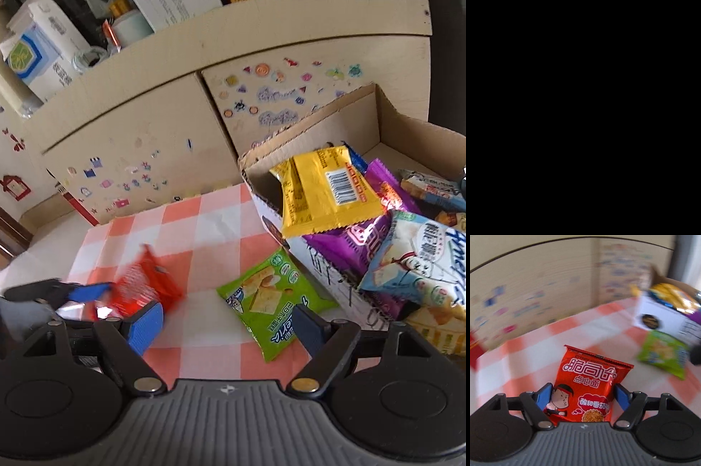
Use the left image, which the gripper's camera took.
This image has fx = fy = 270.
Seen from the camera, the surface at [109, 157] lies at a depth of 31 centimeters.
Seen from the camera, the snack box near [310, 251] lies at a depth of 17 centimeters.
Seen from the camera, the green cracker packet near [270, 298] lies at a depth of 20 centimeters.
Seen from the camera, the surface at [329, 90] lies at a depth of 24 centimeters.
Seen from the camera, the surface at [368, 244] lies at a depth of 15 centimeters.
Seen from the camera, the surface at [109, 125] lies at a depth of 28 centimeters.
